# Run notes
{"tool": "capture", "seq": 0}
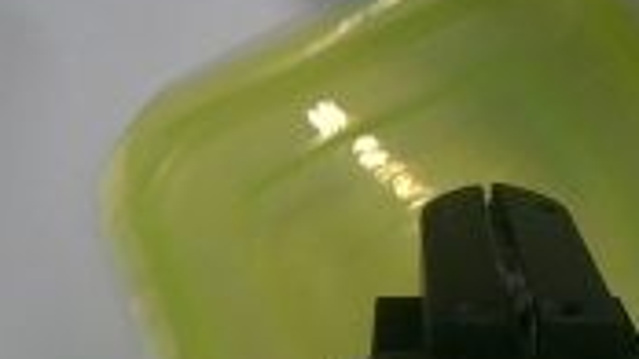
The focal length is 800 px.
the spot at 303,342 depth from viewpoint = 19.0 cm.
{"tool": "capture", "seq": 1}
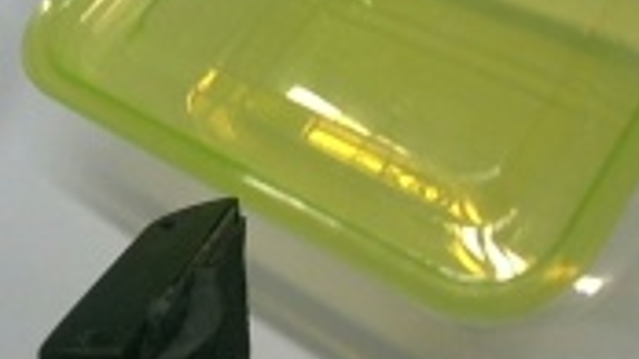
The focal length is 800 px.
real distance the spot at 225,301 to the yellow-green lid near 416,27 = 11.9 cm.
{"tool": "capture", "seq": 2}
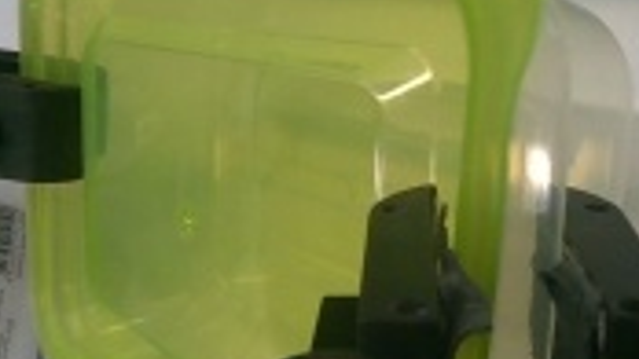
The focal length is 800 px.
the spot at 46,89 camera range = 18.6 cm.
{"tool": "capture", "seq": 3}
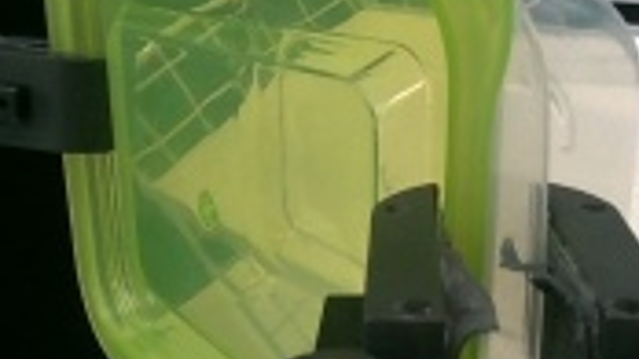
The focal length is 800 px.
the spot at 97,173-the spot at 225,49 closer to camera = The spot at 225,49.
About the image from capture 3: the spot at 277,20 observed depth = 16.8 cm.
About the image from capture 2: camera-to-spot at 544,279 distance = 8.8 cm.
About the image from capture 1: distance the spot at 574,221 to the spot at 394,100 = 6.5 cm.
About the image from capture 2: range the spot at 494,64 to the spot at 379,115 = 6.5 cm.
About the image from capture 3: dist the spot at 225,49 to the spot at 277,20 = 1.7 cm.
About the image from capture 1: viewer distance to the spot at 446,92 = 18.6 cm.
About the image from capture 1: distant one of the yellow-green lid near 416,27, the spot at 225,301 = The yellow-green lid near 416,27.
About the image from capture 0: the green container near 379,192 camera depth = 19.8 cm.
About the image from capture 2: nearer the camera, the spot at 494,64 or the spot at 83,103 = The spot at 494,64.
